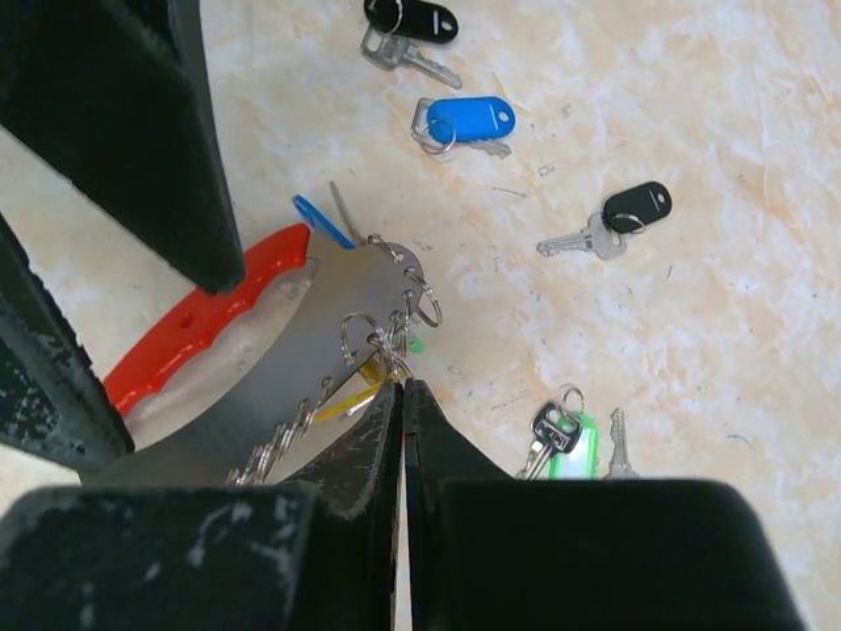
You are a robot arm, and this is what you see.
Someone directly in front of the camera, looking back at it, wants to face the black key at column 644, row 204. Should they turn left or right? left
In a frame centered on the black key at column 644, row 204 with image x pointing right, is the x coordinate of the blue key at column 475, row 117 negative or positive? negative
